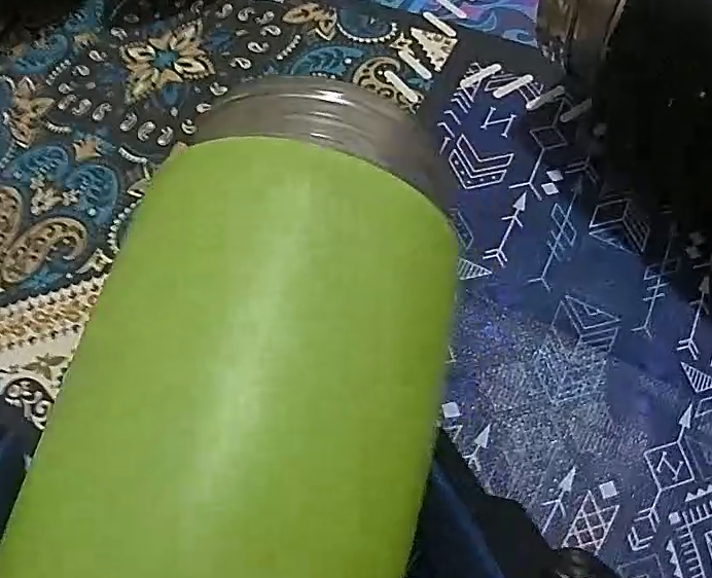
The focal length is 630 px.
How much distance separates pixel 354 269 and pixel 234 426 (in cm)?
3.2

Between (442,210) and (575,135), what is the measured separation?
0.067 metres

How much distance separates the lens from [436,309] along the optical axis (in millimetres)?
109

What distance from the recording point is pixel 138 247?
0.329 feet

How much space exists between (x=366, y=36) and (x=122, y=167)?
85 mm

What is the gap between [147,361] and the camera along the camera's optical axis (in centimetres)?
8.6

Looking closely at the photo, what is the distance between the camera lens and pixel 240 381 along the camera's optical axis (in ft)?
0.280

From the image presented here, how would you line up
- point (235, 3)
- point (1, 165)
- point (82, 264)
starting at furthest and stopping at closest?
point (235, 3), point (1, 165), point (82, 264)

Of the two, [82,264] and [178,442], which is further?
[82,264]

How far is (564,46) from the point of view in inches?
5.34

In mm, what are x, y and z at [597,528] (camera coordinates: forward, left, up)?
(118, -52, -48)

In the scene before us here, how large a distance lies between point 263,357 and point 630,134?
10.1 cm

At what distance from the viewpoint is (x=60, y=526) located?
7.5 centimetres

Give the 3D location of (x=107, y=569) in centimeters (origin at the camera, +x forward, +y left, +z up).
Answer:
(7.1, 3.0, -3.6)

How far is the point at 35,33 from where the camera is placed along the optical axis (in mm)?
213

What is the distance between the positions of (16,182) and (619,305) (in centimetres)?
17.5

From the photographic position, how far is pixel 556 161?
159mm

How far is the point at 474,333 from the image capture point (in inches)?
5.52

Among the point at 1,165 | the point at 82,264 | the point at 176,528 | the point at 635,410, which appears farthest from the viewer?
the point at 1,165

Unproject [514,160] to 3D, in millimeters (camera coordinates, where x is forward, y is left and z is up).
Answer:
(160, -42, 32)

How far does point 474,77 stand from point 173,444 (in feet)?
0.454

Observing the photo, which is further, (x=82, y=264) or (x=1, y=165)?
(x=1, y=165)

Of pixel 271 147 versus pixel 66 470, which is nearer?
pixel 66 470
